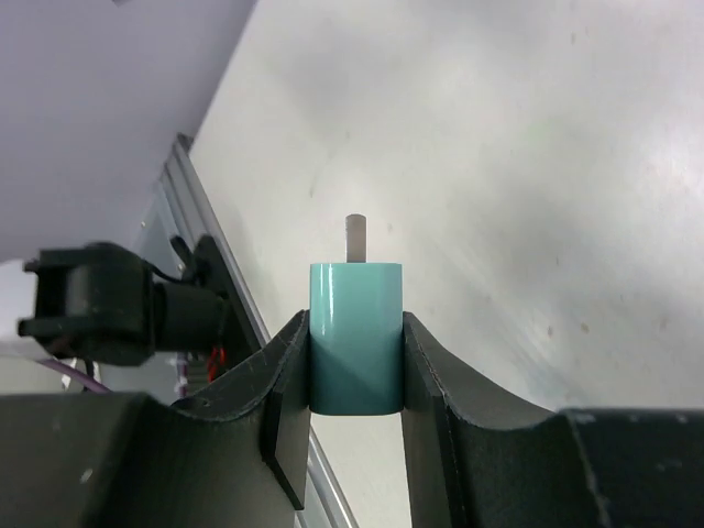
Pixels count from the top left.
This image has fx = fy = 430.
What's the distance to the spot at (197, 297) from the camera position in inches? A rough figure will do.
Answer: 15 inches
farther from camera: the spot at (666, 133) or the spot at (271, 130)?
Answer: The spot at (271, 130)
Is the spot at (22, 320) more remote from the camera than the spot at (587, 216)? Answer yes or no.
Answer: Yes
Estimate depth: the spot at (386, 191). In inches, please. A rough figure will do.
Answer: 12 inches
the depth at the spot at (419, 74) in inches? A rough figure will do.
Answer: 11 inches
